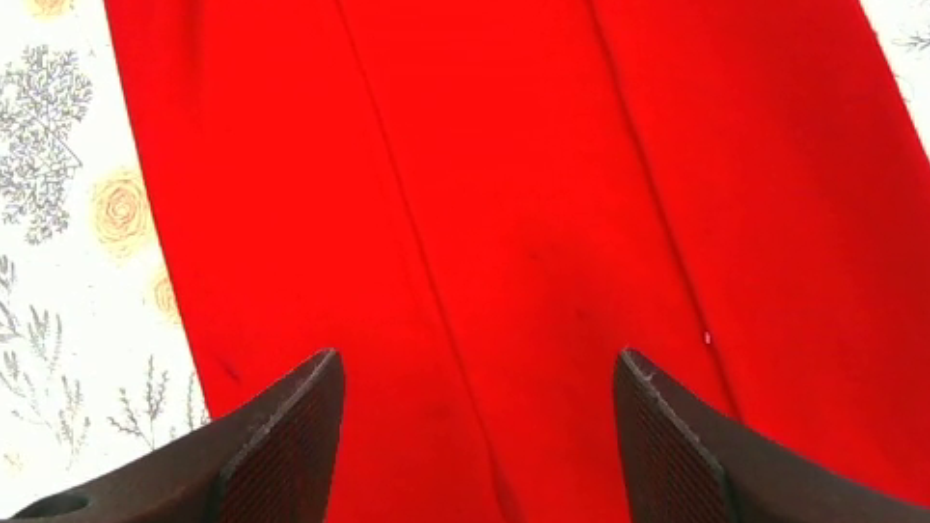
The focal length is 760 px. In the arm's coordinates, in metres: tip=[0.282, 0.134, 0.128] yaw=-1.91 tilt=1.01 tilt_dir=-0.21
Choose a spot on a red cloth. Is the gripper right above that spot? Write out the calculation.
Red cloth: pixel (510, 89)
Where the gripper would land: (543, 369)
Error right in the image ≈ -0.012 m
Error up in the image ≈ 0.099 m
Image right, in the arm's axes = (cos(yaw), sin(yaw)) = (cos(-1.91), sin(-1.91)) = (-0.333, -0.943)
Image up, in the arm's axes = (-sin(yaw), cos(yaw)) = (0.943, -0.333)
Move = error right × image right + error up × image up = -0.012 × (-0.333, -0.943) + 0.099 × (0.943, -0.333) = (0.097, -0.022) m
Target = tip + move = (0.282, 0.134) + (0.097, -0.022) = (0.379, 0.112) m
Length of the move = √(0.097² + (-0.022)²) = 0.099 m
Lined up (within 0.02 m)? 0.099 ≥ 0.02, so no
